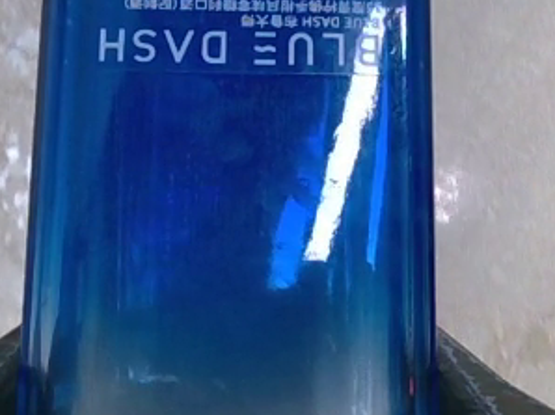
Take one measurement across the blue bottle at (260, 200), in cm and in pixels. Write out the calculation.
Physical size ≈ 5.8 cm
Edges: (32, 200), (431, 200)
Size in pixels = 431 - 32 = 399 px
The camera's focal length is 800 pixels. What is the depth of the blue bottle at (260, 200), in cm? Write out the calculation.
Depth = focal length · physical size / size in pixels = 800 · 5.8 / 399 = 11.6 cm
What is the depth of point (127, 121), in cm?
11.4
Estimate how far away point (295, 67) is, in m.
0.117
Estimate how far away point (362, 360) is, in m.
0.112
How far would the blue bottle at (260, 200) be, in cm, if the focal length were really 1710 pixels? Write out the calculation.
Depth = focal length · physical size / size in pixels = 1710 · 5.8 / 399 = 24.9 cm
